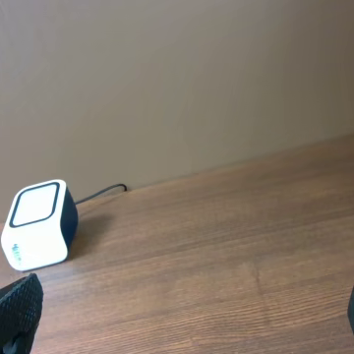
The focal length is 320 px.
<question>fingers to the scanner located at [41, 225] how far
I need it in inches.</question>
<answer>Approximately 16.6 inches.</answer>
